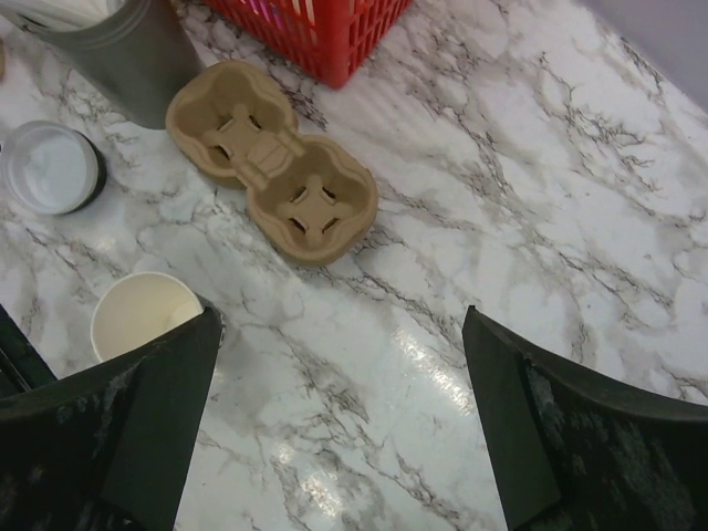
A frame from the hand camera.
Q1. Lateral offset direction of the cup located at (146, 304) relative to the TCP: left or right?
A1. left

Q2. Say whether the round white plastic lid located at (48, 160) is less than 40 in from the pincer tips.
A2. yes

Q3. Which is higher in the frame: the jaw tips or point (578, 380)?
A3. the jaw tips

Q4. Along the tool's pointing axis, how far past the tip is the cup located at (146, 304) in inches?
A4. 5.6 in

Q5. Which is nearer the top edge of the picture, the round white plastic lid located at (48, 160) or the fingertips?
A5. the round white plastic lid located at (48, 160)

